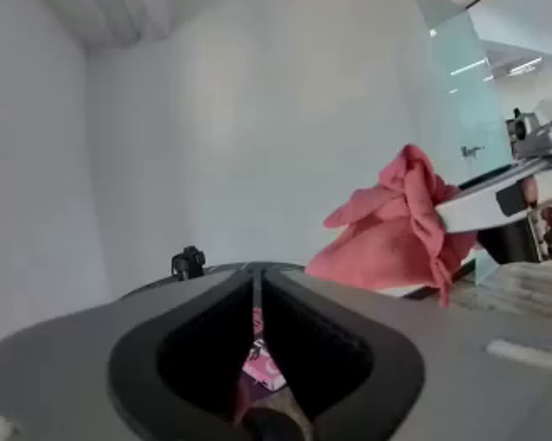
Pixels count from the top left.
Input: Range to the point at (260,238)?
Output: Maybe 141.5 cm.
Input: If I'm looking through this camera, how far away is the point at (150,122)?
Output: It's about 122.8 cm away.
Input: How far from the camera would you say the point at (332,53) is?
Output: The depth is 139.3 cm.
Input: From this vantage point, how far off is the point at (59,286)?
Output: The depth is 84.8 cm.
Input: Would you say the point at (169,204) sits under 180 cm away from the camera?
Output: Yep
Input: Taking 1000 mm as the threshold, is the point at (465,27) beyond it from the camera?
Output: Yep
